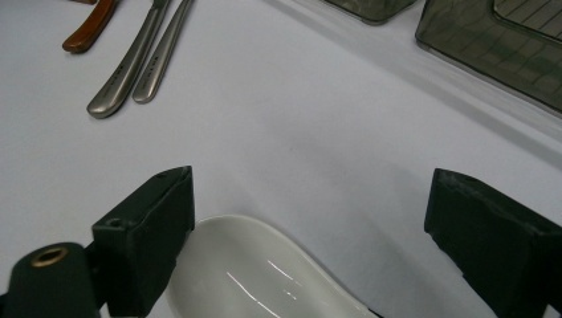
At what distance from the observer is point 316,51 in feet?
0.610

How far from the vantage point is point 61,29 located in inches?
9.11

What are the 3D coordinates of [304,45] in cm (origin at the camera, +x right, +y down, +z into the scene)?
(1.6, -7.6, 19.0)

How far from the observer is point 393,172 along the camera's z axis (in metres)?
0.132

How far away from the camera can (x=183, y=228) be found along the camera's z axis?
80mm

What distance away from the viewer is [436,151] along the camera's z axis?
137mm

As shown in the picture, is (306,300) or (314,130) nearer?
(306,300)

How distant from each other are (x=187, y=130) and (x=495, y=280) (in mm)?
144

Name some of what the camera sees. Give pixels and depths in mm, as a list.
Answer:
- white spoon (265, 274): 105 mm

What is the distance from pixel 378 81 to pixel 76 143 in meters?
0.175

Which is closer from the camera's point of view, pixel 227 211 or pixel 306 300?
pixel 306 300

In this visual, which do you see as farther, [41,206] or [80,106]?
[80,106]

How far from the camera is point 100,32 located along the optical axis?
221 millimetres

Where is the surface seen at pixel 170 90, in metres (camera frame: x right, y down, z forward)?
(-0.068, -0.043, 0.178)

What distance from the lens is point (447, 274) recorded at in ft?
0.350

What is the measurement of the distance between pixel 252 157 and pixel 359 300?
7.9 cm

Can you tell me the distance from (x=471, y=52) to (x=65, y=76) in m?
0.255

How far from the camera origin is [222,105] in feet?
0.546
